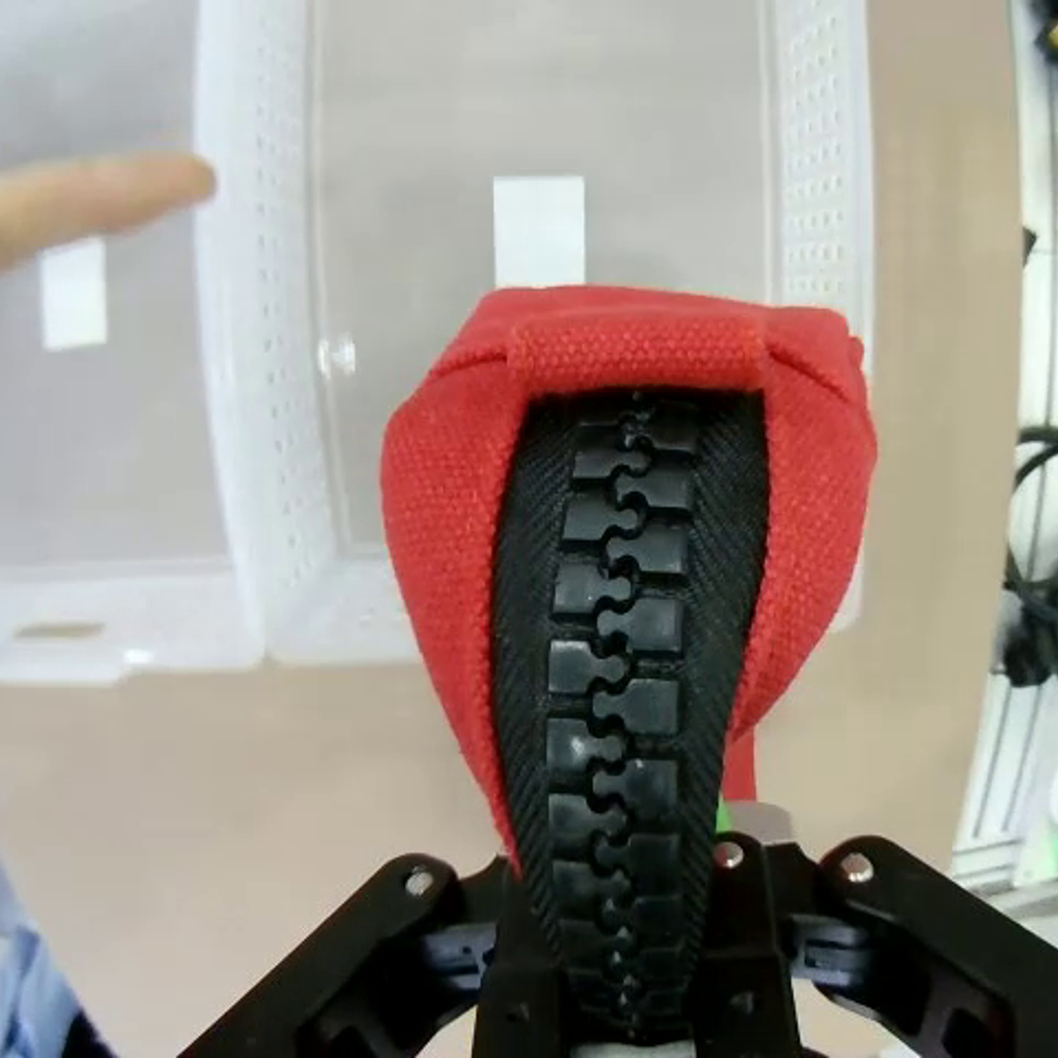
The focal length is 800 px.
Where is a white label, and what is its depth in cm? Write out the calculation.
Position in the image: (538, 210)
Opposite edges: (494, 232), (585, 232)
Apparent size = 585 − 494 = 91 px
True size ≈ 3.6 cm
Distance = focal length × true size ÷ apparent size = 800 × 3.6 ÷ 91 = 31.6 cm
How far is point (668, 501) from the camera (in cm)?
7.8
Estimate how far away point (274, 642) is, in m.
0.269
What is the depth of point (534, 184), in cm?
29.2
